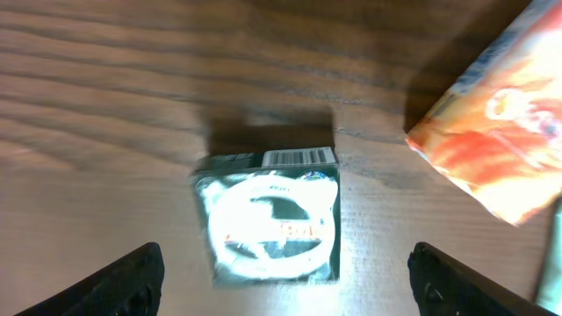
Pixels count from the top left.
State the lateral offset of the orange packet with respect to the gripper tips. No need to be exact. Spell it out. Answer: Right by seventy-five millimetres
If the end effector travels 10 millimetres straight along where it's pointed, does it stop short of the orange packet? (Y/N) Answer: Y
Up or down in the image to point at the orange packet? Answer: Up
